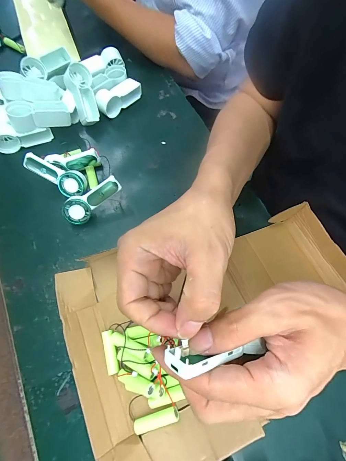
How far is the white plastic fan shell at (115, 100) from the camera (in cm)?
45.4
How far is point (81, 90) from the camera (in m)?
0.417
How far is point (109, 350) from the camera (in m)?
0.291
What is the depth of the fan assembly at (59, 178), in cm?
37.5
